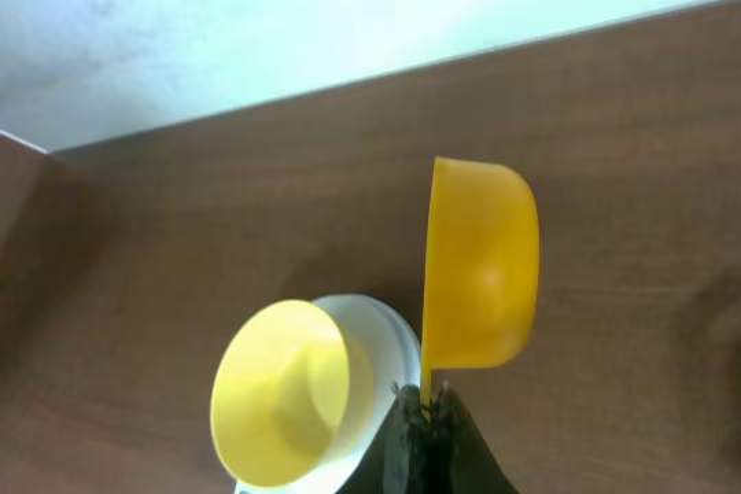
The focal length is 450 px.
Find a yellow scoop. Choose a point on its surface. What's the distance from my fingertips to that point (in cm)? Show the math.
Where the fingertips would meet: at (434, 409), depth ≈ 9.5 cm
Yellow scoop: at (483, 232), depth ≈ 10.1 cm
Ahead = object depth - fingertip depth = 10.1 - 9.5 = 0.6 cm
Right of the fingertips ≈ 1.1 cm
Down from the fingertips ≈ -3.8 cm
Distance = √(ahead² + right² + down²) = √(0.6² + 1.1² + (-3.8)²) = 4.0 cm
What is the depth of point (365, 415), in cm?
29.6
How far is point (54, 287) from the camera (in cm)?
64.9
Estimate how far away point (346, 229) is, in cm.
43.7
